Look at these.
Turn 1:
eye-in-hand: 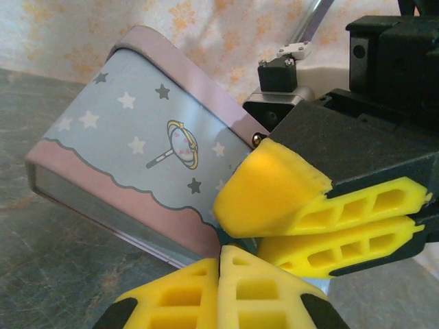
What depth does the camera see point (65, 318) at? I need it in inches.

6.7

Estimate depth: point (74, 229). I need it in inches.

8.8

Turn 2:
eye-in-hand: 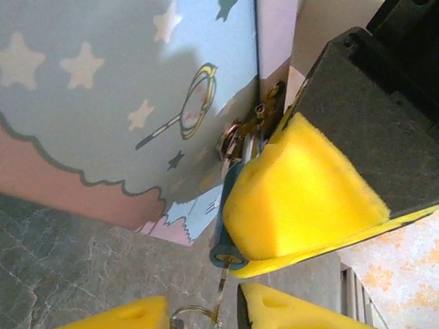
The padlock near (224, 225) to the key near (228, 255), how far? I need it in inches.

0.6

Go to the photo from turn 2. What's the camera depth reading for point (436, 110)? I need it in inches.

4.7

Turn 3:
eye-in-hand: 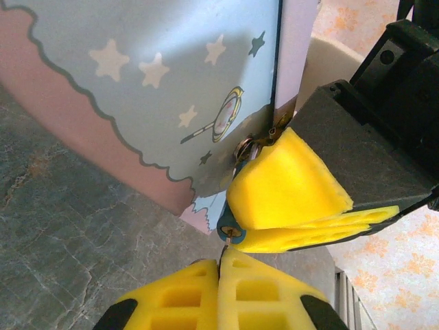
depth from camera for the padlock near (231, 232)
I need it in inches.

4.0

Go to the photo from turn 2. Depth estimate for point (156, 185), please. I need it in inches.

3.8

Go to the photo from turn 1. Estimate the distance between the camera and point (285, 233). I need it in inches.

3.5

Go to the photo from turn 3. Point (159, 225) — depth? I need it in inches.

9.0

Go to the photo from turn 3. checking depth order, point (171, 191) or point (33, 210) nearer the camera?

point (171, 191)

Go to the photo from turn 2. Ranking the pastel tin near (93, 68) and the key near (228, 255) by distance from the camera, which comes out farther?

key

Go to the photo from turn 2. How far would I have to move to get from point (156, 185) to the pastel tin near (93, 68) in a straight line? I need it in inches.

1.9

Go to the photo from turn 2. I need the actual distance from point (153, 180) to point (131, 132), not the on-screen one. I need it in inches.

1.0

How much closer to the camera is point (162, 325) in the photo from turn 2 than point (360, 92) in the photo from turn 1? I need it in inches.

2.1

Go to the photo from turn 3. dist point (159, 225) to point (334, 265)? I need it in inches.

21.3

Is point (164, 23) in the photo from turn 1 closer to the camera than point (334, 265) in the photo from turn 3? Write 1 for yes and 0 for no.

1

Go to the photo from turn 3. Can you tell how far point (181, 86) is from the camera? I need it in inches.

2.8

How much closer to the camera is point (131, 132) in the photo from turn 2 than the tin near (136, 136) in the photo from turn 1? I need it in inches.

1.2

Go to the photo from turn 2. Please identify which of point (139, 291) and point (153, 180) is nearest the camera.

point (153, 180)

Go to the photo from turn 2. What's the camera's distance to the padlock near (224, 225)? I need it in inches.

3.6

